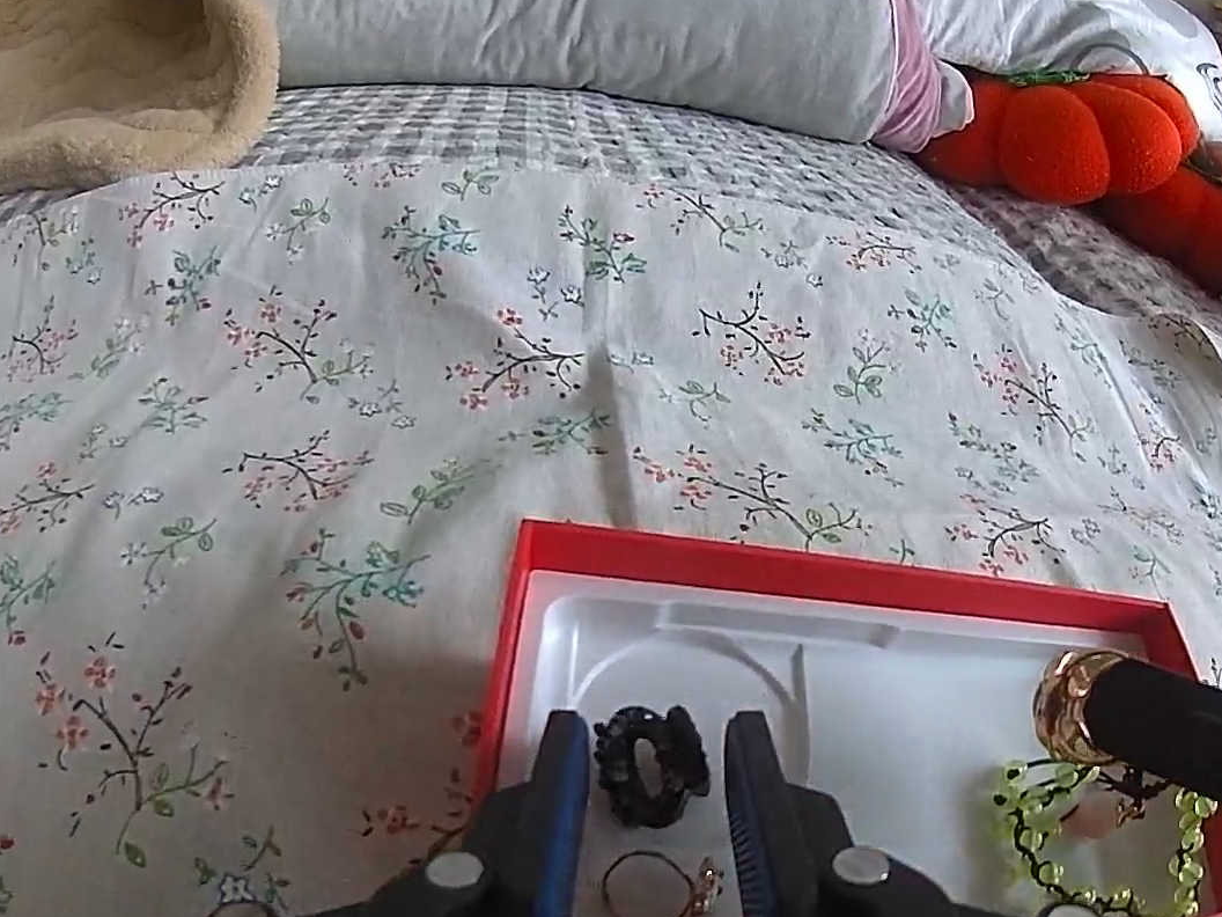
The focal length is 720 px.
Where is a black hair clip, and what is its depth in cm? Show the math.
Position in the image: (674, 735)
Endpoints: (641, 706), (663, 827)
Size in the image = sqrt((663 - 641)^2 + (827 - 706)^2) = 123 px
Real size: about 2.3 cm
Depth = focal length * real size / size in the image = 720 * 2.3 / 123 = 13.5 cm
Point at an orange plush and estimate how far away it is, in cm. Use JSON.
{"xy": [1066, 139], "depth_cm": 52.2}
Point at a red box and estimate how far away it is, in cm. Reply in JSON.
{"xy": [545, 547], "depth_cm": 14.9}
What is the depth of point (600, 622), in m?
0.154
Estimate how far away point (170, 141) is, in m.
0.271
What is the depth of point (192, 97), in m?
0.308
